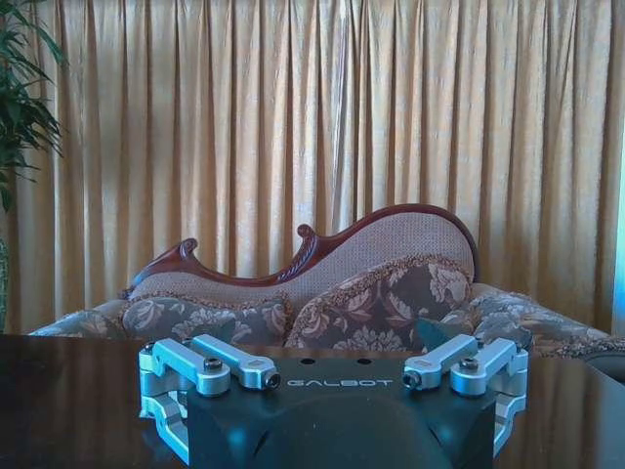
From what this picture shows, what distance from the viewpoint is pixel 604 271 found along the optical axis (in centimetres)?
223.7

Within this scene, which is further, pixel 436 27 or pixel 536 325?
pixel 436 27

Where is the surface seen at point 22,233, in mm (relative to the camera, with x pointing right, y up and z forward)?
(-1825, 26, 2420)

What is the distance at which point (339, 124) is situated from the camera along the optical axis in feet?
7.53

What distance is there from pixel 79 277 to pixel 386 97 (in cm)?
224.1

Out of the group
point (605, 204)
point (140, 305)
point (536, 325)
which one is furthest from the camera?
point (605, 204)

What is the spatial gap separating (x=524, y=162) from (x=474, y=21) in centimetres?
89.3

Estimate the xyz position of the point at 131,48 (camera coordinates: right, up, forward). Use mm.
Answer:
(-1092, 1166, 2338)

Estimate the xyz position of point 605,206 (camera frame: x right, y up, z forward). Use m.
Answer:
(1.748, 0.179, 2.224)

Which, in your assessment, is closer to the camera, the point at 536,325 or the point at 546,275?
the point at 536,325

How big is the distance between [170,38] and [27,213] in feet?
4.68

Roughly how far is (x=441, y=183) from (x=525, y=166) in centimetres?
51.0

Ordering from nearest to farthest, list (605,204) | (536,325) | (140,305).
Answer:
(536,325)
(140,305)
(605,204)

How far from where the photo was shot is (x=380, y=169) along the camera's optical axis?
233.6cm

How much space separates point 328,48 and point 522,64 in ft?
3.81

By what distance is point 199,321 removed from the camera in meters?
1.57

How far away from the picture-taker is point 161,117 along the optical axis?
236.2 cm

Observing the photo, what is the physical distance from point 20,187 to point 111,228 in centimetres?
62.6

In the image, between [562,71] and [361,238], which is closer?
[361,238]

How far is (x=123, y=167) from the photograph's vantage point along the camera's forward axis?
94.23 inches

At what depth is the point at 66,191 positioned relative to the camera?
241.2cm

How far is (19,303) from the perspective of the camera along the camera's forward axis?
2.45 meters

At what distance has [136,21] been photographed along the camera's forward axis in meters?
2.33
